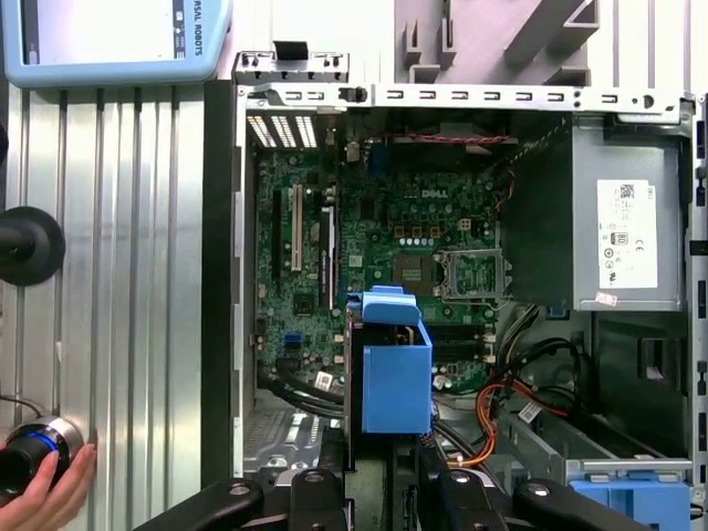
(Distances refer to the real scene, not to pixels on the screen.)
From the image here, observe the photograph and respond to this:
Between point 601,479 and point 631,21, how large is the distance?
46.9cm

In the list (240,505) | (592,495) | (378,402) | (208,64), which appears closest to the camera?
(240,505)

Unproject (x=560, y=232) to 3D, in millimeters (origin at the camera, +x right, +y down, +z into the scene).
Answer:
(156, -28, 329)

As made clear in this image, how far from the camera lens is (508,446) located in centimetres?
40.6

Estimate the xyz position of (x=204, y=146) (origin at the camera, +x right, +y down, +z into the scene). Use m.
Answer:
(-0.101, -0.083, 0.293)

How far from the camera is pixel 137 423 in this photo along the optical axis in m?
0.459

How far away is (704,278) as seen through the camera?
0.301 m

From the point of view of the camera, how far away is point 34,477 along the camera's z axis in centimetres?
40.8

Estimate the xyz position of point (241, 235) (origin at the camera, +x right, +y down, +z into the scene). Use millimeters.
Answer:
(-76, -24, 296)

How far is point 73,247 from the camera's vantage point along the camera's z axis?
1.508ft

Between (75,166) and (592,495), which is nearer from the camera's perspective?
(592,495)

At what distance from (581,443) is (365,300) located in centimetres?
32.8

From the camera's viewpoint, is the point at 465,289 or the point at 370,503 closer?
the point at 370,503

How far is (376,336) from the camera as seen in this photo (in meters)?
0.133

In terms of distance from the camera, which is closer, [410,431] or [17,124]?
[410,431]

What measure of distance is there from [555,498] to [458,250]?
14.20 inches

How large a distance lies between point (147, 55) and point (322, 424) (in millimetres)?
402

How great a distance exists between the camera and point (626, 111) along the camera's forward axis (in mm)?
298

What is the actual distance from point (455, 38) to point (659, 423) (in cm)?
41.3

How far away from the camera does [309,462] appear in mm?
305

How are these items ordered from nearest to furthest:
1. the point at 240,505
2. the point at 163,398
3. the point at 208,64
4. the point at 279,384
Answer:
1. the point at 240,505
2. the point at 279,384
3. the point at 208,64
4. the point at 163,398

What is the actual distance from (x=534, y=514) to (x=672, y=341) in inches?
11.04

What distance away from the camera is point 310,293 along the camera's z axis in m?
0.445
